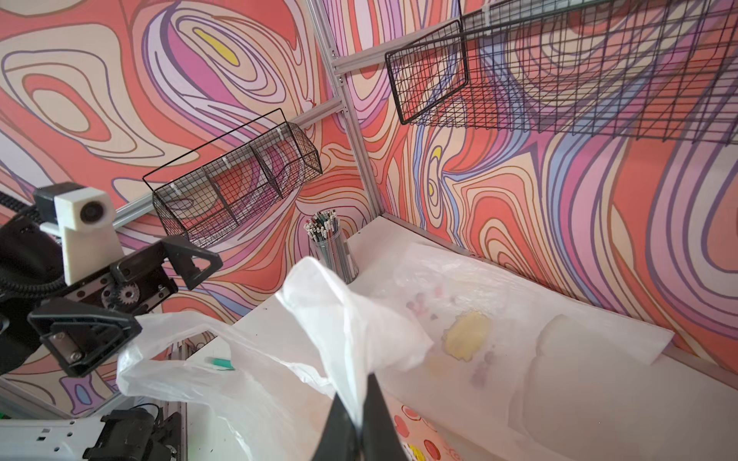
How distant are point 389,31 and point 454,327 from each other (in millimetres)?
589

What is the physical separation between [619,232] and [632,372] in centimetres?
19.1

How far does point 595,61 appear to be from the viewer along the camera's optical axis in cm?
32.4

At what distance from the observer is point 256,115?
0.68 metres

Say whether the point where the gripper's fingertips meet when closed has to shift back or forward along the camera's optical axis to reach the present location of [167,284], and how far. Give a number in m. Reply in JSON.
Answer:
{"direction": "forward", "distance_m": 0.227}

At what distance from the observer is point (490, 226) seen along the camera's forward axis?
0.59 metres

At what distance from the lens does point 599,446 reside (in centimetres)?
33.2

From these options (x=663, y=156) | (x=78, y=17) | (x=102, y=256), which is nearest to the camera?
(x=102, y=256)

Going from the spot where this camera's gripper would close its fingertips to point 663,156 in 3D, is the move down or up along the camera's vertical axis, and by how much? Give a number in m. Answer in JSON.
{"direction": "up", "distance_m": 0.136}

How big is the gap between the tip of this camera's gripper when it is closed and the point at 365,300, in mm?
26

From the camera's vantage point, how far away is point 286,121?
69.2 centimetres

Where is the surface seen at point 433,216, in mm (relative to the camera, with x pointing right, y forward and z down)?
(222, 743, -36)

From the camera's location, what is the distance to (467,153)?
55.0 cm

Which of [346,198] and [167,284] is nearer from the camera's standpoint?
[167,284]

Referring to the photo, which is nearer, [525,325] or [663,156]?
[663,156]

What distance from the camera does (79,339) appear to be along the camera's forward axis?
0.22 metres

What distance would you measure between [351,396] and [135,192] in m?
0.74

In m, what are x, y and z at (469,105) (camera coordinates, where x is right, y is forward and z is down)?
(0.215, 0.493, -0.222)

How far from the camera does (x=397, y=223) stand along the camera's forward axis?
2.885 ft

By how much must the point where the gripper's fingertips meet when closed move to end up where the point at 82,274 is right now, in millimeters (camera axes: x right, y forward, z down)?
(-262, 151, -11)

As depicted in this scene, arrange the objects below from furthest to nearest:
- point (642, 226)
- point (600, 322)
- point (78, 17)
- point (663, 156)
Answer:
point (78, 17) > point (600, 322) > point (642, 226) > point (663, 156)

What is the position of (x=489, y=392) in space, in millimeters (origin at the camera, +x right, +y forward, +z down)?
(215, 415, 245)

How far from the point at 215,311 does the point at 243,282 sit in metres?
0.11

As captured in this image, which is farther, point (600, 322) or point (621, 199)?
point (600, 322)

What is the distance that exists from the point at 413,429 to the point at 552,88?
0.48 m

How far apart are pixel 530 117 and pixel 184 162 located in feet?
2.40

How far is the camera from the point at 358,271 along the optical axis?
28.85 inches
